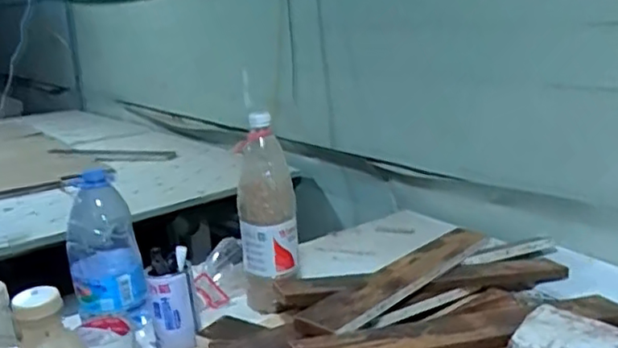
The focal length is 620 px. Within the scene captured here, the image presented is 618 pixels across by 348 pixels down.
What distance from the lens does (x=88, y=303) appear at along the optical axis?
3.091ft

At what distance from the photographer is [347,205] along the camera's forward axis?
1.674 meters

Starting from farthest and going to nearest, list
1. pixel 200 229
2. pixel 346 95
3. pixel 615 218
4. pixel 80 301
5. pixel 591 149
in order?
1. pixel 200 229
2. pixel 346 95
3. pixel 591 149
4. pixel 615 218
5. pixel 80 301

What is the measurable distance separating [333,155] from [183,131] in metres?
1.104

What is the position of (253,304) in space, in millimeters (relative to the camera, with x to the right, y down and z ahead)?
(-89, 206, 981)

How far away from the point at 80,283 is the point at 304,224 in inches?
34.28

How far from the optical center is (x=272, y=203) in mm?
962

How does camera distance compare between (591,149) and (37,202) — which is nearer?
(591,149)

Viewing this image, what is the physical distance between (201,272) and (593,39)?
2.648 feet

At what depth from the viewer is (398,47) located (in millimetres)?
1509

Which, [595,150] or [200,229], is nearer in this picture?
[595,150]

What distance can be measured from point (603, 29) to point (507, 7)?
0.784 ft

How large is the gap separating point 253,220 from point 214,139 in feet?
4.315

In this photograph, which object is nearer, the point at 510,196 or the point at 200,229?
the point at 510,196

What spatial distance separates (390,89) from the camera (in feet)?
5.312

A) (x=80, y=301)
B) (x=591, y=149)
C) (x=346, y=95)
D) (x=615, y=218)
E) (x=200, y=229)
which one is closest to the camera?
(x=80, y=301)

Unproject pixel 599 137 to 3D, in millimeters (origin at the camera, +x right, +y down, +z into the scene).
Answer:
(531, -67, 1129)

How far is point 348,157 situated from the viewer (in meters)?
1.577

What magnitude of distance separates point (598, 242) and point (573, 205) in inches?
3.06

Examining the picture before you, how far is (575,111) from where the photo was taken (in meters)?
1.235

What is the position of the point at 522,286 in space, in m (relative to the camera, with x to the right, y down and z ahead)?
(0.337, 0.177, 0.975)

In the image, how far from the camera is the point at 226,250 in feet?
3.440

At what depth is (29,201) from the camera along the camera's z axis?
1682 mm
